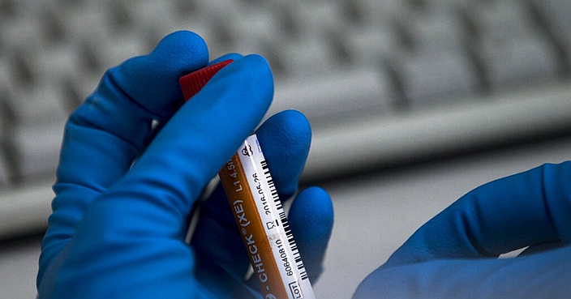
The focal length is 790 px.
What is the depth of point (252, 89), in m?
0.20
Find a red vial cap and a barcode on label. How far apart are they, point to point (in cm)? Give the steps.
Red vial cap: at (199, 79), depth ≈ 20.4 cm
Barcode on label: at (284, 221), depth ≈ 20.0 cm
Gap in the image plane ≈ 4.3 cm
Depth gap = 20.4 - 20.0 = 0.4 cm
Straight-line distance = sqrt(gap in the image plane^2 + depth gap^2) = sqrt(4.3^2 + 0.4^2) = 4.3 cm
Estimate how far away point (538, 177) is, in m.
0.20
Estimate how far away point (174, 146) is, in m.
0.19
